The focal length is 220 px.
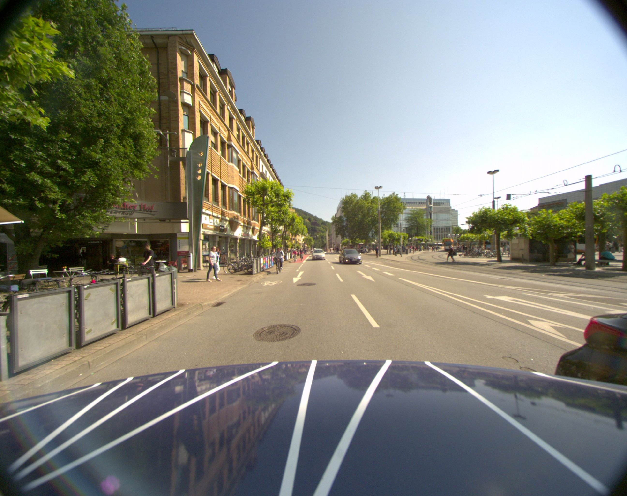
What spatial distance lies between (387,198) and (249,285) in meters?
58.8

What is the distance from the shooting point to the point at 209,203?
55.4ft

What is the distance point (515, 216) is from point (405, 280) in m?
17.8

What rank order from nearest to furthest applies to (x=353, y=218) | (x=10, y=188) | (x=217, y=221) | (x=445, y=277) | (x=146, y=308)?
(x=146, y=308), (x=10, y=188), (x=445, y=277), (x=217, y=221), (x=353, y=218)

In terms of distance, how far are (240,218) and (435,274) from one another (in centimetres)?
1824

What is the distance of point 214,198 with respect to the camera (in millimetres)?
18558

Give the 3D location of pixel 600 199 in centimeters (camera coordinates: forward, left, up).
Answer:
(1516, -1963, 346)

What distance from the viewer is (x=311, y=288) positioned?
9148 millimetres

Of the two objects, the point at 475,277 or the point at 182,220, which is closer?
the point at 475,277

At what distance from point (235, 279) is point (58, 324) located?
8720 mm

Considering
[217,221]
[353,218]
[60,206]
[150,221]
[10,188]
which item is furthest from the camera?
[353,218]

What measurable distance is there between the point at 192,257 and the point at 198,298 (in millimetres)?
8084

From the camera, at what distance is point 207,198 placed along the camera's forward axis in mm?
16966

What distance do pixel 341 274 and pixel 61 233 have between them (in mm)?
12493

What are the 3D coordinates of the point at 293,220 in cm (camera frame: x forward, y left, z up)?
(3059, 290, 418)

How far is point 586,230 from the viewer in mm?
14286

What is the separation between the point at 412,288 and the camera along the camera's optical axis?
339 inches

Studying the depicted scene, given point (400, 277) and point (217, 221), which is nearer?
point (400, 277)

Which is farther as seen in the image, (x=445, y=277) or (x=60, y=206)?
(x=445, y=277)

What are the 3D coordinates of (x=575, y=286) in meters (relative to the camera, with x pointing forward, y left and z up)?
(1.60, -1.89, -0.26)

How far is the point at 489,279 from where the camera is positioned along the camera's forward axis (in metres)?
11.0

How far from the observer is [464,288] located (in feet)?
28.2

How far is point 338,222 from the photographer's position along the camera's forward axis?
231 feet
